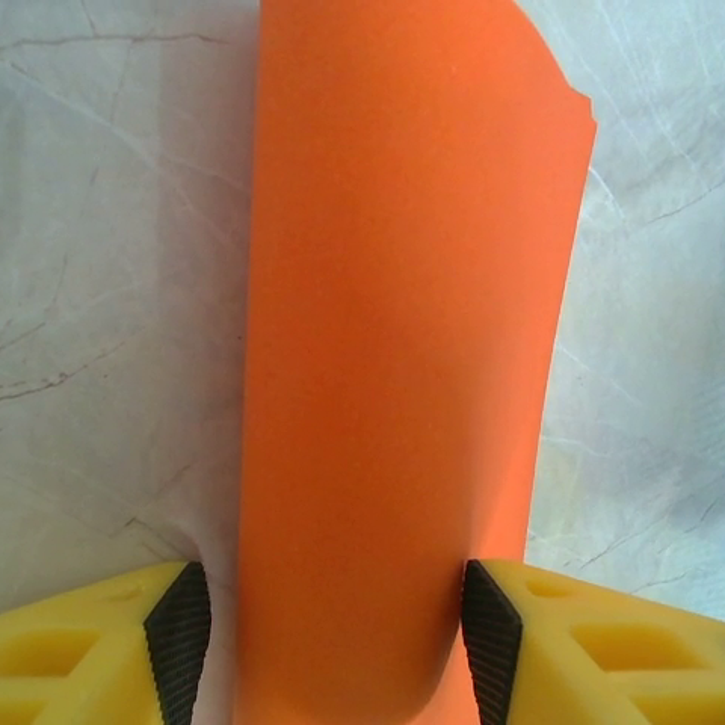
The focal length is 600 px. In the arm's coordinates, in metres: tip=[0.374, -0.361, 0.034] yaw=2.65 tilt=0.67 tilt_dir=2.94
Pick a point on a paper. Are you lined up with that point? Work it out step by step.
Paper: pixel (396, 302)
Spot straight below the gripper: (331, 588)
Error right in the image ≈ 0.008 m
Error up in the image ≈ 0.045 m
Image right, in the arm's axes = (cos(yaw), sin(yaw)) = (cos(2.65), sin(2.65)) = (-0.882, 0.472)
Image up, in the arm's axes = (-sin(yaw), cos(yaw)) = (-0.472, -0.882)
Move = error right · image right + error up · image up = 0.008 · (-0.882, 0.472) + 0.045 · (-0.472, -0.882) = (-0.028, -0.036) m
New position = tip + move = (0.374, -0.361) + (-0.028, -0.036) = (0.346, -0.397) m
Distance to move = √((-0.028)² + (-0.036)²) = 0.046 m
Lined up (within 0.02 m)? 0.046 ≥ 0.02, so no
